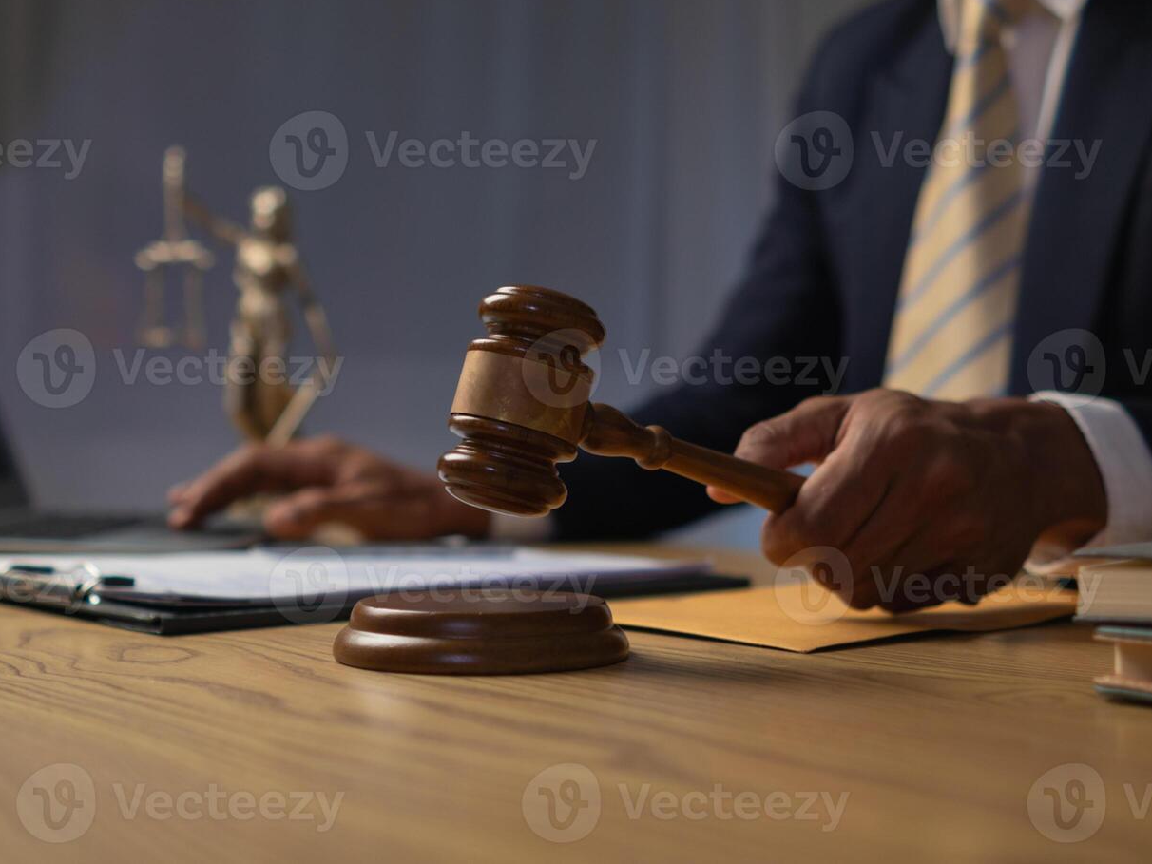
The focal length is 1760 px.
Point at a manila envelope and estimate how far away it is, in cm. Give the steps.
Position in the image: (831, 615)
Edge pixels: (615, 618), (1072, 611)
Apparent size = √((1072 - 615)² + (618 - 611)²) = 457 px
Physical size ≈ 17.2 cm
Depth = focal length · physical size / apparent size = 1760 · 17.2 / 457 = 66.2 cm
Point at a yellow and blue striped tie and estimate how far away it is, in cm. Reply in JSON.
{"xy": [966, 218], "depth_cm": 103.6}
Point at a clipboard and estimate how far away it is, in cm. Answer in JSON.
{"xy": [200, 621], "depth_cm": 63.1}
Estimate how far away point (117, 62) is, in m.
1.519
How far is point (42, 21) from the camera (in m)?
1.483
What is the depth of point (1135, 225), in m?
0.956
